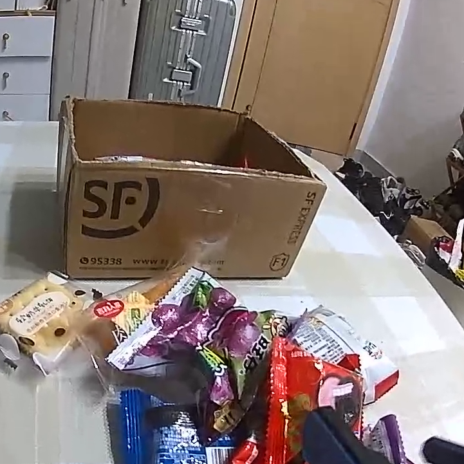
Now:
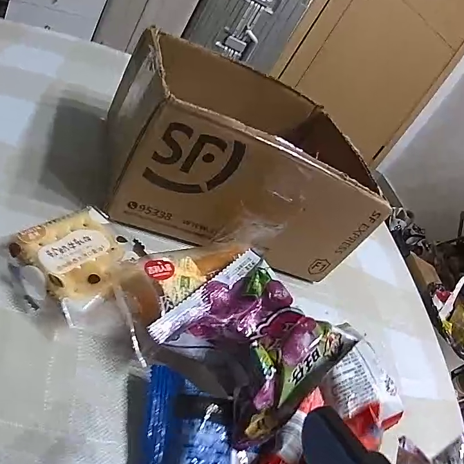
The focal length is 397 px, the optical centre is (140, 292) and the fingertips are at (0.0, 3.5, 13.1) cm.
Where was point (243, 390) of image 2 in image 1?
[203, 391]
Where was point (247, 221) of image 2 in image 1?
[191, 243]
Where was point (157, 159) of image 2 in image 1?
[88, 216]
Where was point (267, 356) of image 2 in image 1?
[214, 355]
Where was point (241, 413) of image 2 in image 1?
[204, 412]
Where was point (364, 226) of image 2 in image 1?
[305, 210]
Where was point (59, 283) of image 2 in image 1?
[30, 342]
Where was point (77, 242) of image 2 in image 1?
[41, 305]
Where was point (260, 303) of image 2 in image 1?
[208, 312]
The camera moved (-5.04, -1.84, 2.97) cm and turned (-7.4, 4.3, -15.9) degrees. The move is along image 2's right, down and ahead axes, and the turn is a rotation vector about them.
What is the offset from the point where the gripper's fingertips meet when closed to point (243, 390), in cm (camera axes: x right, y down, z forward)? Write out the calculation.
Same point in image 1: (203, 391)
Lens distortion: small
With the camera's turn undone = (203, 391) rotated by (7.4, -4.3, 15.9) degrees = (150, 347)
Disparity in x = 150 - 243 = -93 px
Pixels from centre = 150 - 140 = 10 px
Depth = (focal length * move right - pixels from centre * move ahead) / disparity = (397 * (-5.04) - 10 * 2.97) / (-93) = (-2000.88 - 29.7) / (-93) = -2030.58 / (-93) = 21.8 cm
Right of the camera ≈ 5.9 cm
Down from the camera ≈ 5.6 cm
From the fingertips = (right, down, depth) - fingertips = (5.9, 5.6, 21.8) - (0.0, 3.5, 13.1) = (5.9, 2.1, 8.7) cm
Between the fingers? no
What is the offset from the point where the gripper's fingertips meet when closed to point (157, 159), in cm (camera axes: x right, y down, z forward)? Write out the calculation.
Same point in image 1: (88, 216)
Lens distortion: small
With the camera's turn undone = (88, 216) rotated by (7.4, -4.3, 15.9) degrees = (87, 144)
Disparity in x = 87 - 157 = -70 px
Pixels from centre = 87 - 140 = -53 px
Depth = (focal length * move right - pixels from centre * move ahead) / disparity = (397 * (-5.04) - (-53) * 2.97) / (-70) = (-2000.88 - (-157.41)) / (-70) = -1843.47 / (-70) = 26.3 cm
Right of the camera ≈ 1.2 cm
Down from the camera ≈ -9.1 cm
From the fingertips = (right, down, depth) - fingertips = (1.2, -9.1, 26.3) - (0.0, 3.5, 13.1) = (1.2, -12.6, 13.2) cm
Between the fingers? no
